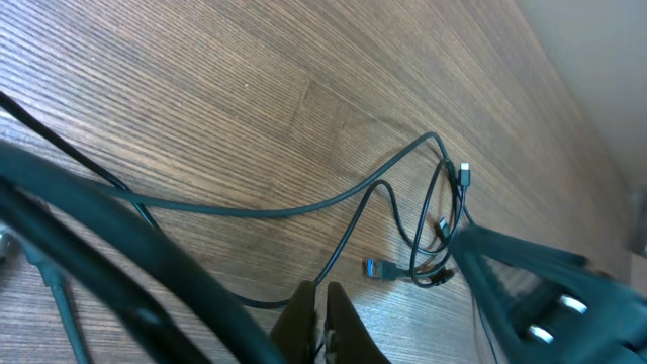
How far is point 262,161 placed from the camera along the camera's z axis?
0.651 ft

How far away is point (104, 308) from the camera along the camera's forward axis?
14.8 cm

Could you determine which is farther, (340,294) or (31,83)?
(31,83)

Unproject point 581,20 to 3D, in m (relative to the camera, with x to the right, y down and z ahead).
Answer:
(0.345, -0.217, 0.435)

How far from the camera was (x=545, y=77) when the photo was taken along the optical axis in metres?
0.476

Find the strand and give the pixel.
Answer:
(304, 208)

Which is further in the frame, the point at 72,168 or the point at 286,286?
the point at 286,286

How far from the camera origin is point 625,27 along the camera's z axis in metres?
0.428

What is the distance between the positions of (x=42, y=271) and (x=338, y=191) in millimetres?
163

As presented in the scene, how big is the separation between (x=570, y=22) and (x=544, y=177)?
0.699 feet

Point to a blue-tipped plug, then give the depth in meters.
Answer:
(376,267), 0.252 meters

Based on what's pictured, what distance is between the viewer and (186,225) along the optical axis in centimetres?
17.0

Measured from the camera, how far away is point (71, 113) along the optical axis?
0.469 ft

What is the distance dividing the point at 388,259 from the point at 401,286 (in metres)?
0.029

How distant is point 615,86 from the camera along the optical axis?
52.1cm

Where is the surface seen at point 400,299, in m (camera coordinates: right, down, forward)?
(0.063, 0.096, 0.269)

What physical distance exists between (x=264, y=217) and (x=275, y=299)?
5.1 centimetres

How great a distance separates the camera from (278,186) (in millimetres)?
204

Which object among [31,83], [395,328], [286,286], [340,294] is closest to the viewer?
[340,294]
